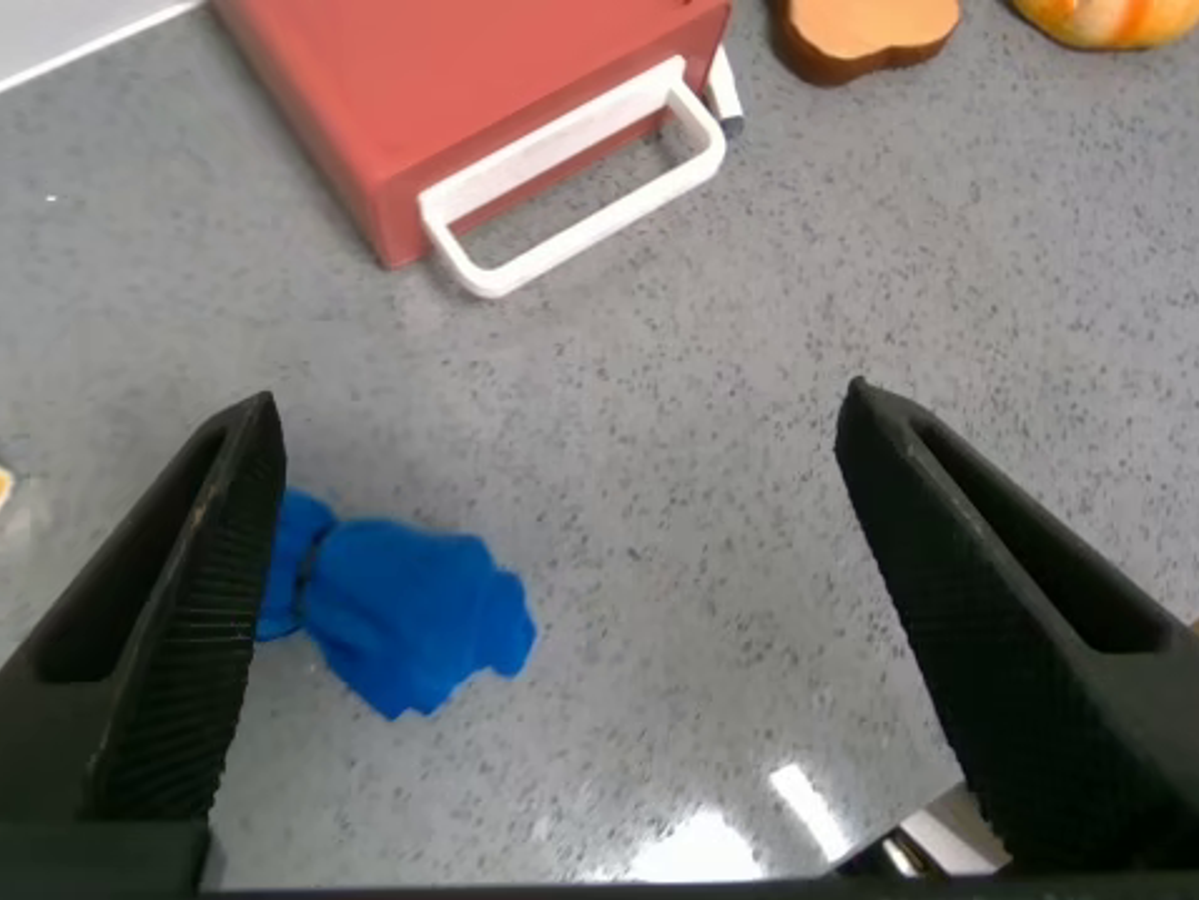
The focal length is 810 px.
**Question:** Give the depth of the red box at x=415, y=83 relative to the camera.
**Answer:** The camera sees the red box at x=415, y=83 at a depth of 367 mm.

**Question:** Give the depth of the white handle at x=658, y=88 relative to the camera.
**Answer:** The camera sees the white handle at x=658, y=88 at a depth of 398 mm.

**Question:** What's the biggest dimension of the white handle at x=658, y=88?
**Answer:** Measured along its longest side, the white handle at x=658, y=88 is about 150 mm.

**Question:** How wide do my fingers need to spread to hold the white handle at x=658, y=88?
**Answer:** To grasp the white handle at x=658, y=88, the gripper must open about 58 mm.

